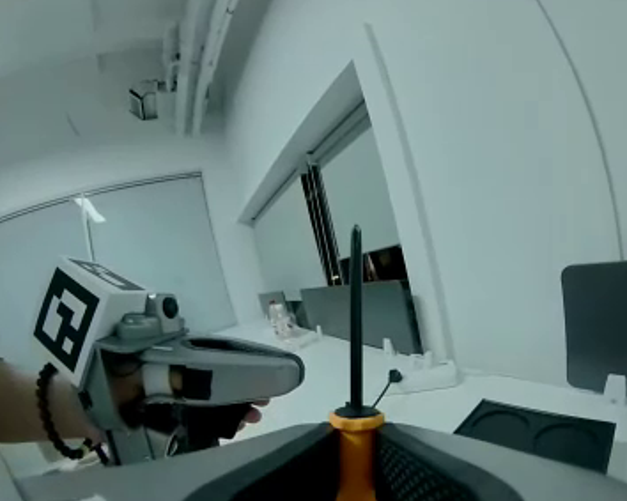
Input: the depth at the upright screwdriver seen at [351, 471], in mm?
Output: 86mm
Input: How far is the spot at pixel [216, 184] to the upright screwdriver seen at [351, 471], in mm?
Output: 2992mm
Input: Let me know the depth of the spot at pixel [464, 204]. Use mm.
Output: 609mm
